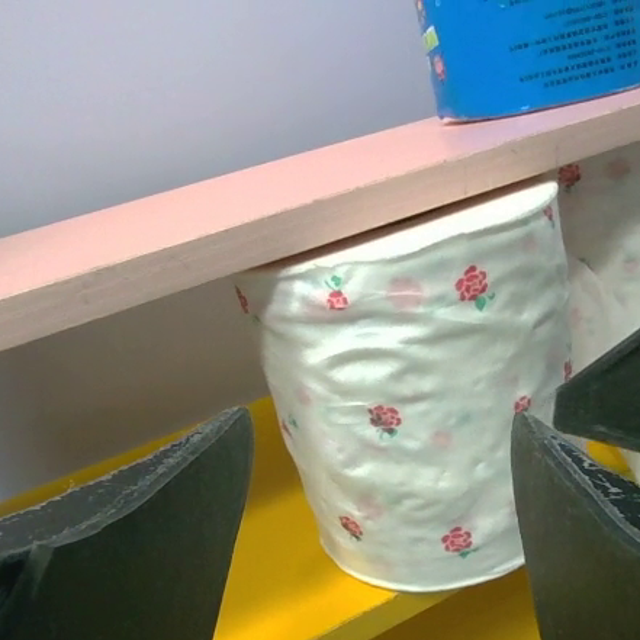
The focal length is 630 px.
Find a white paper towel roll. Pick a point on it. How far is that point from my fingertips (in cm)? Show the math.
Where the fingertips would meet: pixel (378, 426), depth: about 14.9 cm
White paper towel roll: pixel (412, 318), depth: about 17.1 cm
Ahead = object depth - fingertip depth = 17.1 - 14.9 = 2.2 cm
Right of the fingertips: about 0.8 cm
Down from the fingertips: about -2.7 cm
Straight-line distance = sqrt(ahead^2 + right^2 + down^2) = sqrt(2.2^2 + 0.8^2 + (-2.7)^2) = 3.6 cm
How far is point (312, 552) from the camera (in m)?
0.239
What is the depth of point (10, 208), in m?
0.328
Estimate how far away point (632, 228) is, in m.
0.249
